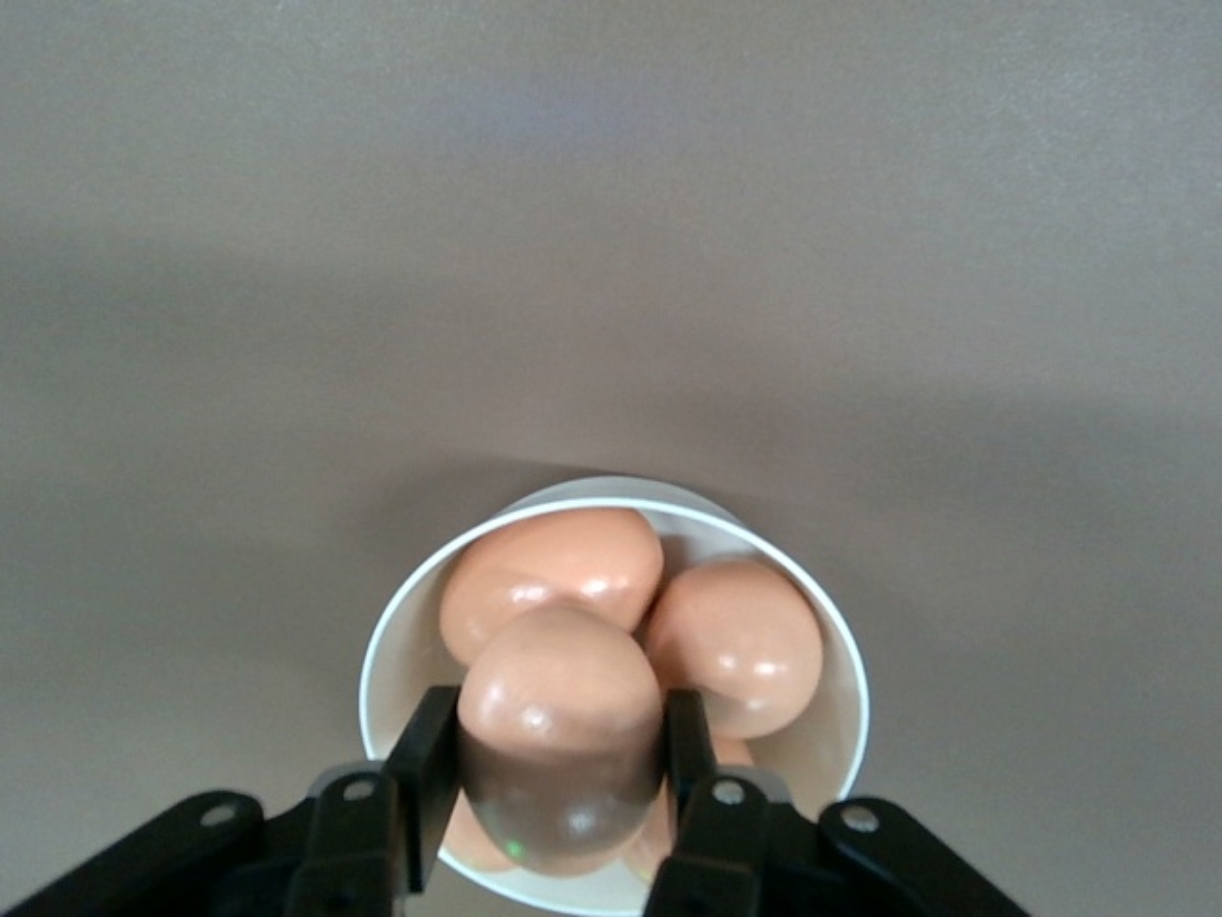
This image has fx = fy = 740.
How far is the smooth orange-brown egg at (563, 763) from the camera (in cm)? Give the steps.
Physical size ≈ 4.9 cm
Endpoints: (553, 606), (571, 865)
Apparent size = √((571 - 553)² + (865 - 606)²) = 260 px
Depth = focal length · physical size / apparent size = 740 · 4.9 / 260 = 13.9 cm
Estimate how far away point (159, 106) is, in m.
0.175
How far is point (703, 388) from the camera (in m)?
0.194
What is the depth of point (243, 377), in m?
0.196
